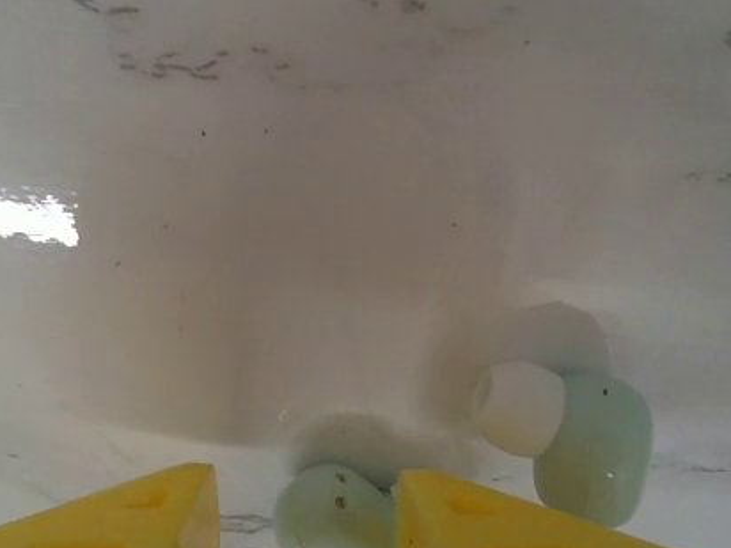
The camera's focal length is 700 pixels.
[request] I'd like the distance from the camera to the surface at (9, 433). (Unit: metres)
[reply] 0.096
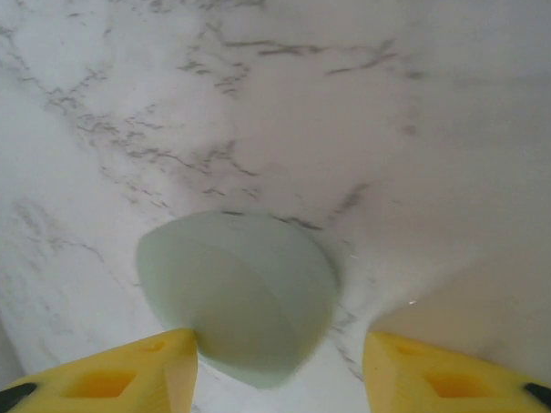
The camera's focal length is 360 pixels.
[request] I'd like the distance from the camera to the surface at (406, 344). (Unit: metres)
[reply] 0.080
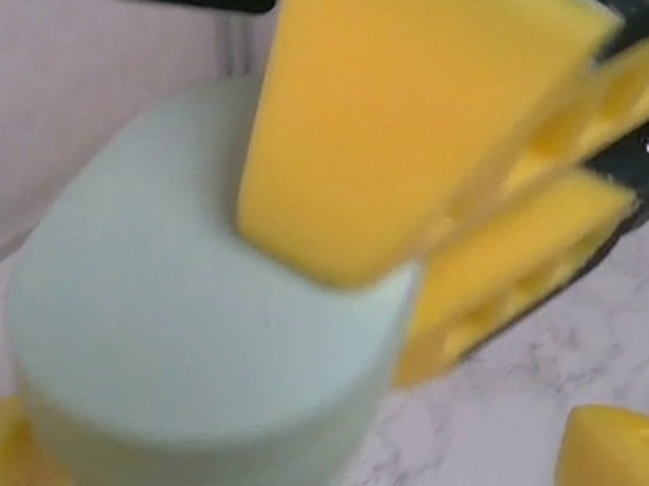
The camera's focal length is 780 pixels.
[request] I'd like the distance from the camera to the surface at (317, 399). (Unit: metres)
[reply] 0.071
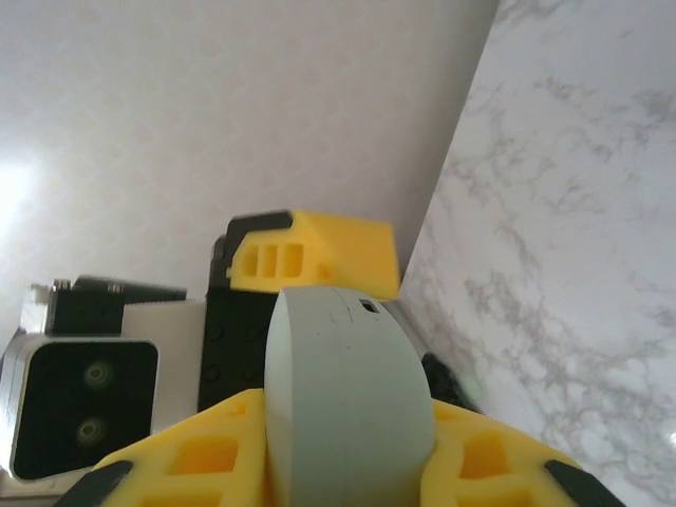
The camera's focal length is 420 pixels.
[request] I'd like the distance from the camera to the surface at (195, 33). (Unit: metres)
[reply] 0.556
